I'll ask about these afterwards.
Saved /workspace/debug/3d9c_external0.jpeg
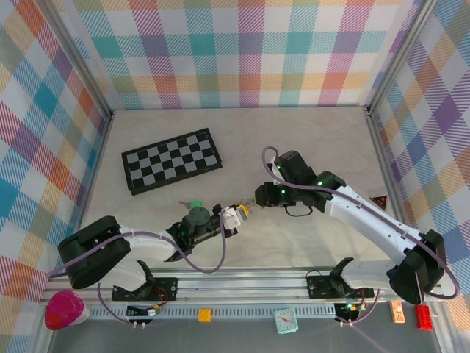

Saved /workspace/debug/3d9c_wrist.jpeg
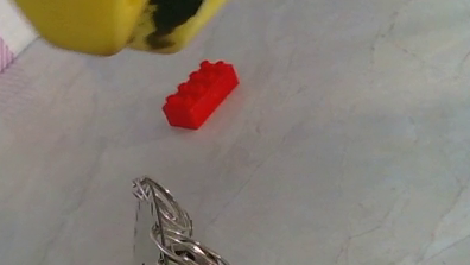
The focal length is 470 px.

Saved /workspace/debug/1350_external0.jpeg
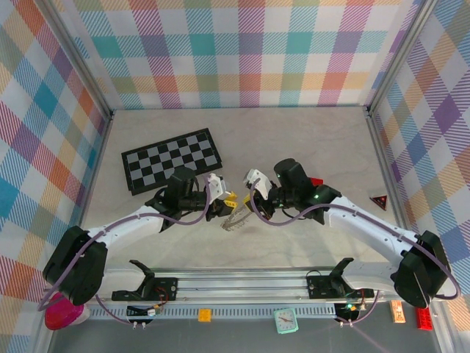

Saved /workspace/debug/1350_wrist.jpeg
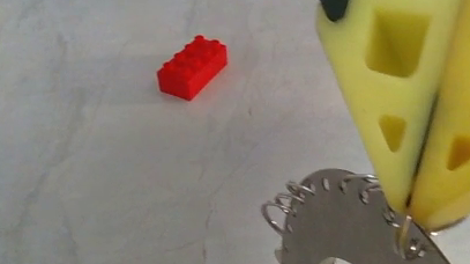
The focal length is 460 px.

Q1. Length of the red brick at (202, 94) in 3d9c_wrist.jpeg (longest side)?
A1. Roughly 2.7 inches

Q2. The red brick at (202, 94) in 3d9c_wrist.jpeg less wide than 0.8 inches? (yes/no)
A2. No

